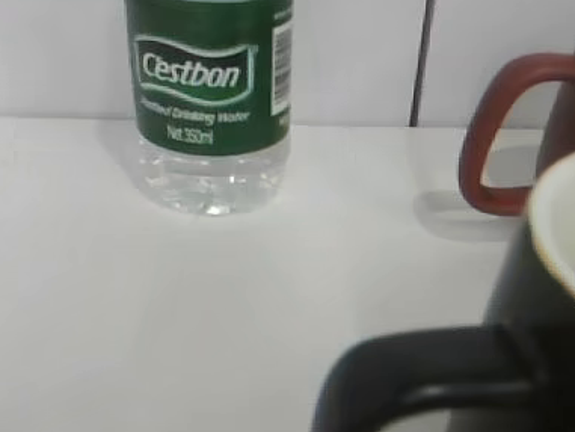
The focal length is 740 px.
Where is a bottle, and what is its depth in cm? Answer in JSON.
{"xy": [209, 32], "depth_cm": 24.3}
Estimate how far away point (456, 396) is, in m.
0.108
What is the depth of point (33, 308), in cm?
23.2
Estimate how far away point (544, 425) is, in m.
0.111
